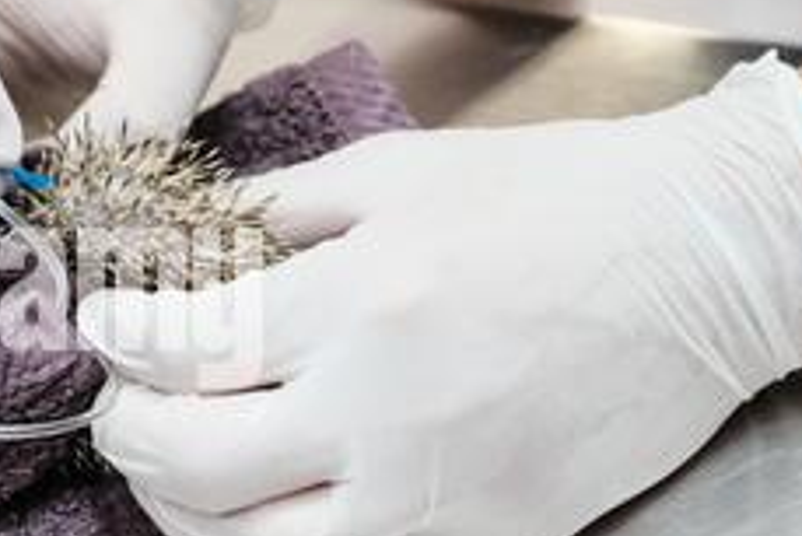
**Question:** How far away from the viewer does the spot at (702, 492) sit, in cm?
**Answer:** 60 cm

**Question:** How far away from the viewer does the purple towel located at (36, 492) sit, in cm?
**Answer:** 60 cm

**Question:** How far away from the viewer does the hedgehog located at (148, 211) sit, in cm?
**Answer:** 58 cm

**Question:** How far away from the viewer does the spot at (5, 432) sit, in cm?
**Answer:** 58 cm

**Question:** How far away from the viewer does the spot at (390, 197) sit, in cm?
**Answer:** 60 cm

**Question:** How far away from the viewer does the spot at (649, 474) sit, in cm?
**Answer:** 60 cm

